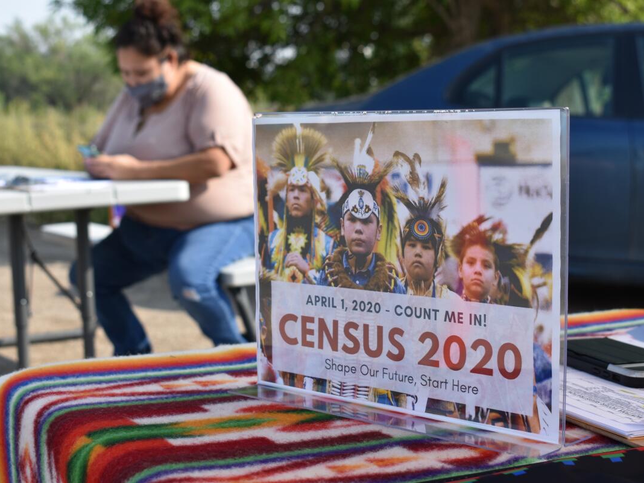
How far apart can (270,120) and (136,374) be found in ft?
1.32

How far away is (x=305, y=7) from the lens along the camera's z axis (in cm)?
980

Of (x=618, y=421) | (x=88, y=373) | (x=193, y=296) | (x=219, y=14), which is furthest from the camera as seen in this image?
(x=219, y=14)

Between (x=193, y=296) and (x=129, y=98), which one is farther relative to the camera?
(x=129, y=98)

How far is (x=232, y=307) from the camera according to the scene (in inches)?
128

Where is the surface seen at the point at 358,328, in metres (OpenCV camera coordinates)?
(0.04, 0.10, 1.00)

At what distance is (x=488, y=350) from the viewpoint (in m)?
0.91

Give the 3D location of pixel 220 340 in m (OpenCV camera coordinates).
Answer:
(-0.36, 0.35, 3.09)

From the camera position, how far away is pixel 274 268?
1.07 metres

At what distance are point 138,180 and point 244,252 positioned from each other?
1.56 feet

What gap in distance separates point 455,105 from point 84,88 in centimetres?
3708

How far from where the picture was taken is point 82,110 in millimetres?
14838

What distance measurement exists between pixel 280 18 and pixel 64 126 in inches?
203

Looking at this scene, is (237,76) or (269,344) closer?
(269,344)

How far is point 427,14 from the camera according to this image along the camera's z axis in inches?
413

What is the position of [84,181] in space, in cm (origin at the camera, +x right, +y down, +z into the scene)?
(-88, -22, 322)

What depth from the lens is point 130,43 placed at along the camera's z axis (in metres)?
3.33

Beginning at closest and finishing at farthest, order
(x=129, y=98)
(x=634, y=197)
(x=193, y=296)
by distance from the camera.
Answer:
(x=193, y=296) → (x=129, y=98) → (x=634, y=197)

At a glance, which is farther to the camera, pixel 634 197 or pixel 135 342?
pixel 634 197

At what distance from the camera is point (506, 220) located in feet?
2.89

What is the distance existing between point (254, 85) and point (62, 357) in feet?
21.9

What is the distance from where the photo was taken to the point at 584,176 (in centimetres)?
445

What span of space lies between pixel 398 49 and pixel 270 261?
10021 mm
